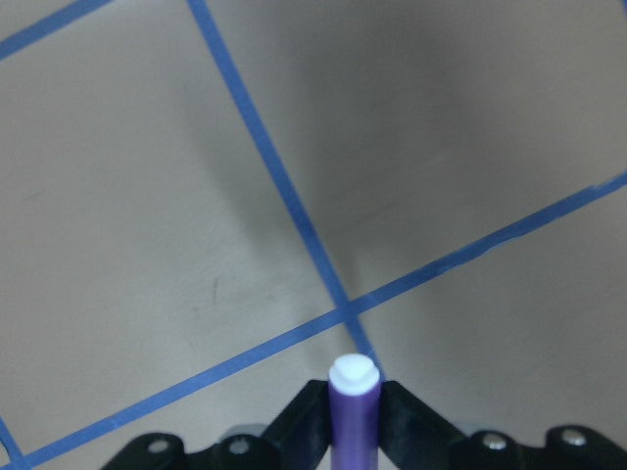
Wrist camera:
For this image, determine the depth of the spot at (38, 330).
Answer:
294 mm.
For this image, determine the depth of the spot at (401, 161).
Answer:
286 mm.
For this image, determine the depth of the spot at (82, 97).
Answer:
279 mm.
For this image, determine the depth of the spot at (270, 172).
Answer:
285 mm.
